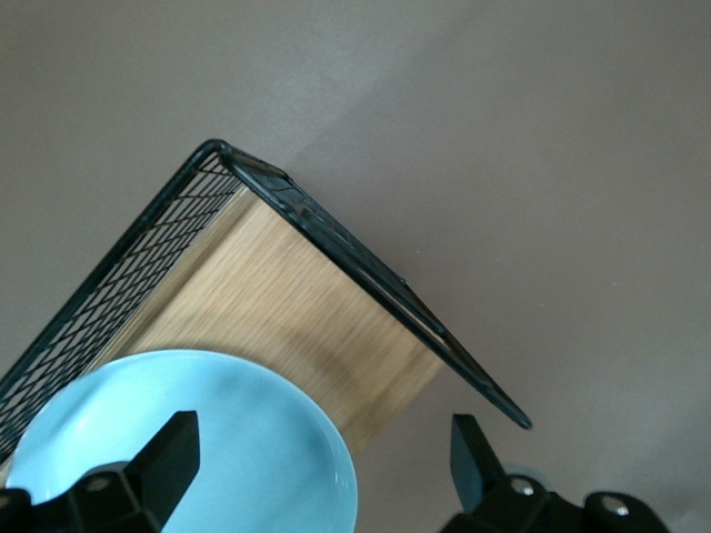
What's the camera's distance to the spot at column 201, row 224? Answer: 9.3 in.
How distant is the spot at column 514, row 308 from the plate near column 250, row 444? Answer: 11.2 in.
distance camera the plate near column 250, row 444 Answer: 9.4 in.
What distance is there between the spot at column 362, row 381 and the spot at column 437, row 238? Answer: 7.4 in.
